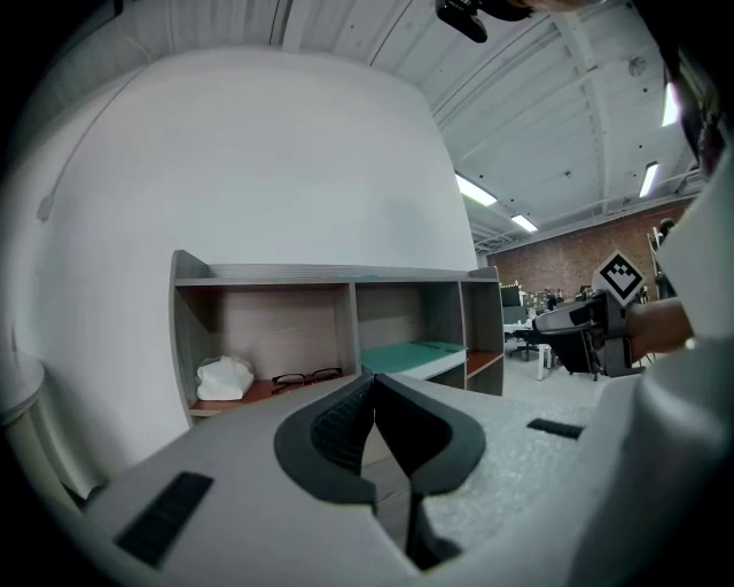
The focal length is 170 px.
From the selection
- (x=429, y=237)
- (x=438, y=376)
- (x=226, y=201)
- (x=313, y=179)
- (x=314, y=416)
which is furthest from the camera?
(x=429, y=237)

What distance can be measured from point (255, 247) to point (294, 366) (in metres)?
0.297

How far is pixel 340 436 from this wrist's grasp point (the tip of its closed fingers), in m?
0.048

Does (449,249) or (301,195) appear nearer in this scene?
(301,195)

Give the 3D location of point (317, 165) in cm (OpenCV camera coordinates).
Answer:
(-15.9, -38.4, 44.4)

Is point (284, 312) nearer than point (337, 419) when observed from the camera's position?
No

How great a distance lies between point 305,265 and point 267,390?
0.947 ft

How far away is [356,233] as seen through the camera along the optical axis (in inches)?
18.77

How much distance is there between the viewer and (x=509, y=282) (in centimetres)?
447.7

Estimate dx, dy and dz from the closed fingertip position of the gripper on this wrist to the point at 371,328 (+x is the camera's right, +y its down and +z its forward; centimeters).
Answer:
(-0.5, 4.5, 35.4)

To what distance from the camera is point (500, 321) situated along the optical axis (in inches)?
21.37

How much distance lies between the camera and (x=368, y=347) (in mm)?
455

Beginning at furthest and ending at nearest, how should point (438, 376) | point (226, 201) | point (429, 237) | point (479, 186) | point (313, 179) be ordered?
point (479, 186)
point (429, 237)
point (438, 376)
point (313, 179)
point (226, 201)

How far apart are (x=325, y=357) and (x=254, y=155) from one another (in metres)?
0.598

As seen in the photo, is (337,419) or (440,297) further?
(440,297)

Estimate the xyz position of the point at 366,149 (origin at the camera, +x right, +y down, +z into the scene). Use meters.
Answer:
(-0.012, -0.523, 0.528)

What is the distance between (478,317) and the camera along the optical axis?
2.038 ft

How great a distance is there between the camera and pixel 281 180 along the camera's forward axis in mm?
397

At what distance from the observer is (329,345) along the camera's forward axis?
41.1 cm

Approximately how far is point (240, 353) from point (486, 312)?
0.787m

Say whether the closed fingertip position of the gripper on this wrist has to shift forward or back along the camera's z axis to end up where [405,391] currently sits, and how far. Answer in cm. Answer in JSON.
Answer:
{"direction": "back", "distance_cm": 2.7}

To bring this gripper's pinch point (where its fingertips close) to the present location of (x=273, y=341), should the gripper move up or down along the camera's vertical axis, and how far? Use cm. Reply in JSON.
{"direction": "down", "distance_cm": 5.7}

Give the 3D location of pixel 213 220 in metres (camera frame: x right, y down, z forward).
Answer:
(-0.378, -0.174, 0.319)

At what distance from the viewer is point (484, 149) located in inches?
57.99

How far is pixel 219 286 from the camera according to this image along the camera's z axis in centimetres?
23.2

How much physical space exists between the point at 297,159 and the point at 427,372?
25.72 inches

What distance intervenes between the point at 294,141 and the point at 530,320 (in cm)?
294.6
